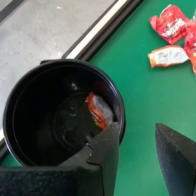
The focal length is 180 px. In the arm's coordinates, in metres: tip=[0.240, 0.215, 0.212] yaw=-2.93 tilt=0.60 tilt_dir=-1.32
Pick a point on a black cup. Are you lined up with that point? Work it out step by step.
Black cup: pixel (32, 98)
Where the gripper would land, going straight down: (131, 139)
Error right in the image ≈ -0.142 m
Error up in the image ≈ 0.056 m
Image right, in the arm's axes = (cos(yaw), sin(yaw)) = (cos(-2.93), sin(-2.93)) = (-0.978, -0.210)
Image up, in the arm's axes = (-sin(yaw), cos(yaw)) = (0.210, -0.978)
Move = error right × image right + error up × image up = -0.142 × (-0.978, -0.210) + 0.056 × (0.210, -0.978) = (0.151, -0.025) m
New position = tip + move = (0.240, 0.215) + (0.151, -0.025) = (0.391, 0.190) m
Length of the move = √(0.151² + (-0.025)²) = 0.153 m
Lined up (within 0.02 m)? 0.153 ≥ 0.02, so no
